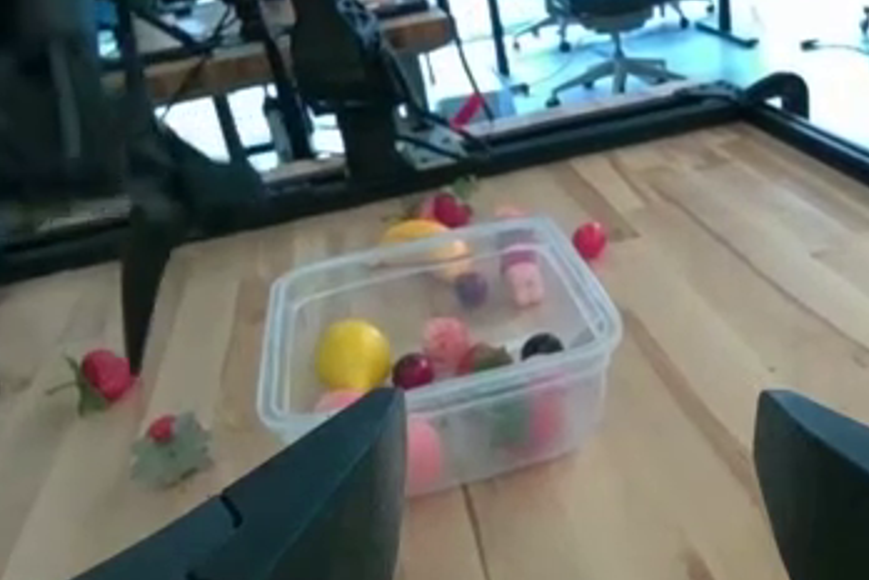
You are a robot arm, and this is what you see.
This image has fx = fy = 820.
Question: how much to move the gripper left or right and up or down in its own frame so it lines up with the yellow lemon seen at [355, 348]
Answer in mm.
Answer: Left: 104 mm; down: 129 mm.

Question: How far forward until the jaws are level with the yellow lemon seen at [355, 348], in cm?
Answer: 30.6 cm.

